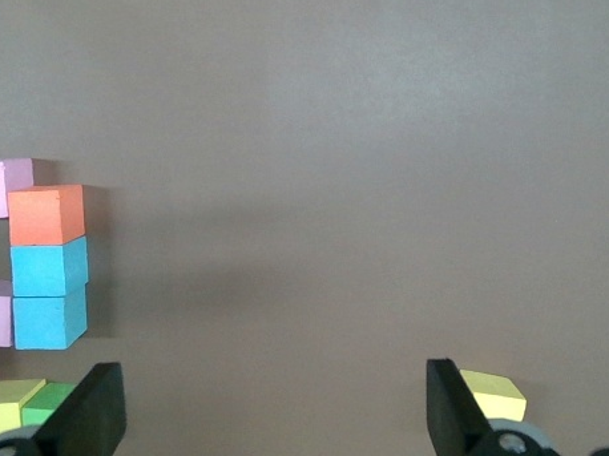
Is the light blue block at (45, 271) narrow enough to be grasped by fingers that can open only to 12 cm? Return a boolean. Answer: True
Does the orange block at (45, 213) have to shift right or left so it's in the horizontal middle of the photo? Answer: Right
